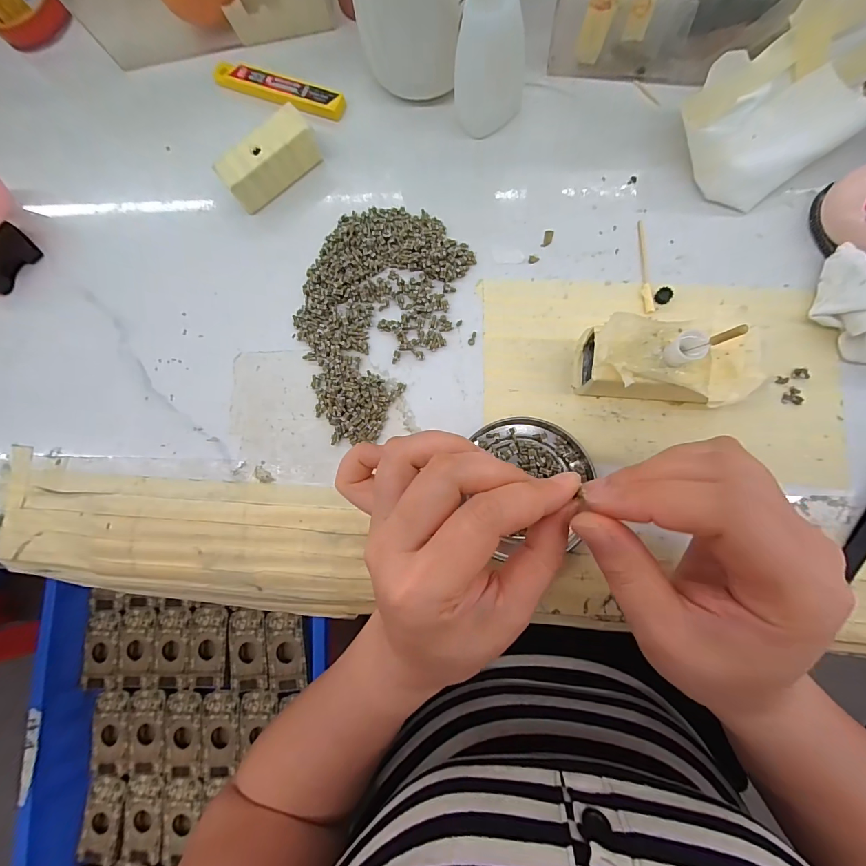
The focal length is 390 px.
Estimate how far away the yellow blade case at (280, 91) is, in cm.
27.7
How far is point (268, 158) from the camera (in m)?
0.247
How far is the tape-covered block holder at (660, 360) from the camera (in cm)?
20.4
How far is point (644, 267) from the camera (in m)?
0.232
